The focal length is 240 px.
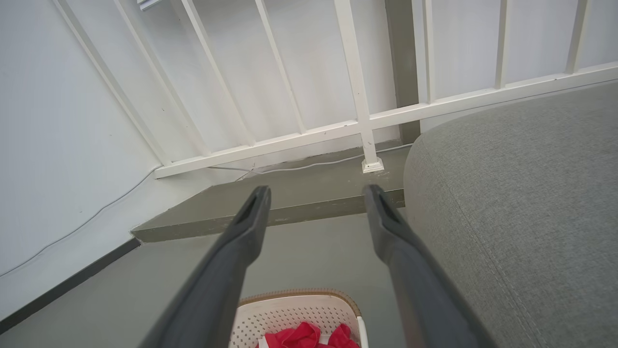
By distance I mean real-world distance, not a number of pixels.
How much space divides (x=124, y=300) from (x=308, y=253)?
0.632m

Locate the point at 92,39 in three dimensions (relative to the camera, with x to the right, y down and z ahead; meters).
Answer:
(-0.700, -0.434, 0.723)

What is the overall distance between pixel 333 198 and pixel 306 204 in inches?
3.64

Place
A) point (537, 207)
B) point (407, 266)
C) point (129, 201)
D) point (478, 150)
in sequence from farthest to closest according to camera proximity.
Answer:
point (129, 201) → point (478, 150) → point (537, 207) → point (407, 266)

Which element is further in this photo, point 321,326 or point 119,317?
point 119,317

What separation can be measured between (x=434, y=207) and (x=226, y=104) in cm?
93.8

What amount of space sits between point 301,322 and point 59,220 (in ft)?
3.115

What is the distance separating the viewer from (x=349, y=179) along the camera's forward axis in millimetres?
811

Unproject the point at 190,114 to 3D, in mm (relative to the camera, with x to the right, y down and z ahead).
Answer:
(-491, -244, 971)

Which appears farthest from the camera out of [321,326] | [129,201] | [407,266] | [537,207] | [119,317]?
[129,201]

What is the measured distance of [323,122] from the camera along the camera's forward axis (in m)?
1.013

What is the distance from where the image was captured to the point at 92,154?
806 mm

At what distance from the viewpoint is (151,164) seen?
931 millimetres

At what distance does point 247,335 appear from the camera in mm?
470

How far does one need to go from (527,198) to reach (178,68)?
108.5 cm

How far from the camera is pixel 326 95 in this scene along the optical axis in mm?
954

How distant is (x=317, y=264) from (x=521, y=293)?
1.673 feet

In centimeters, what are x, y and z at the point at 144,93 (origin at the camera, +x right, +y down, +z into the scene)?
(-60.7, -29.6, 85.0)

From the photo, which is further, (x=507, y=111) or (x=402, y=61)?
(x=402, y=61)

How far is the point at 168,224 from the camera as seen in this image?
0.913 m

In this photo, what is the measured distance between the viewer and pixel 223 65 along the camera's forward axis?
925 millimetres

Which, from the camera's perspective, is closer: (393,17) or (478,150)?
(478,150)

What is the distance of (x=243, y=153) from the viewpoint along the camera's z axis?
0.845 meters
